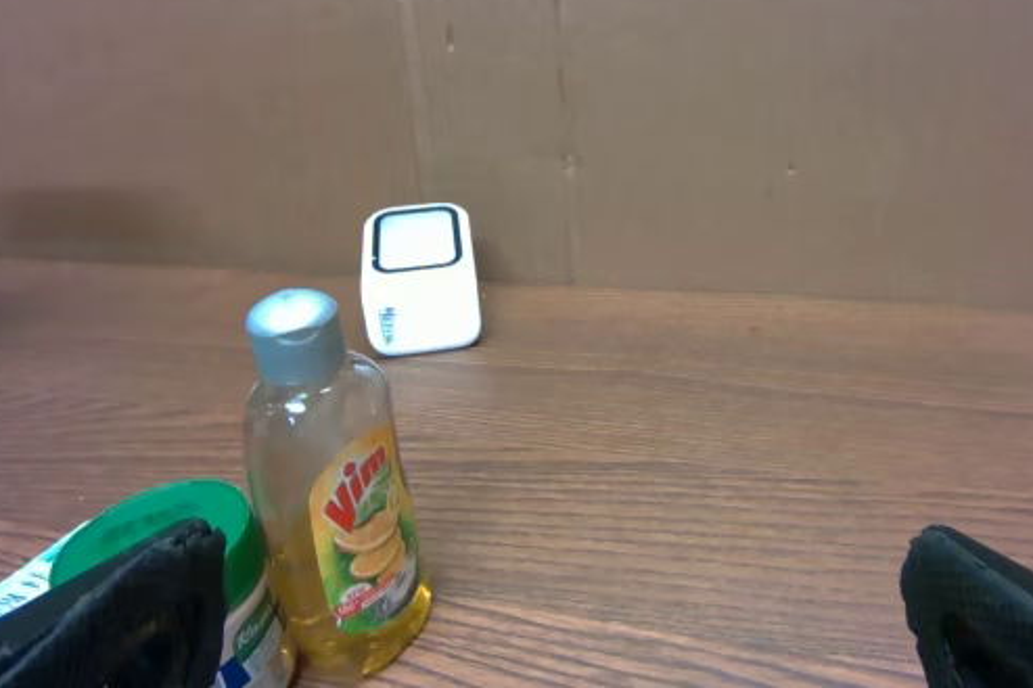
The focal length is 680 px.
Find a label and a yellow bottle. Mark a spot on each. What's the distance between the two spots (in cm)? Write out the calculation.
Label: pixel (362, 519), depth ≈ 26.0 cm
Yellow bottle: pixel (329, 492), depth ≈ 24.8 cm
Gap in the image plane ≈ 1.6 cm
Depth gap = 26.0 - 24.8 = 1.2 cm
Straight-line distance = √(gap in the image plane² + depth gap²) = √(1.6² + 1.2²) = 2.0 cm
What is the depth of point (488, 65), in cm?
59.2
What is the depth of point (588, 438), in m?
0.433
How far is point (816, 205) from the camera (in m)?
0.575
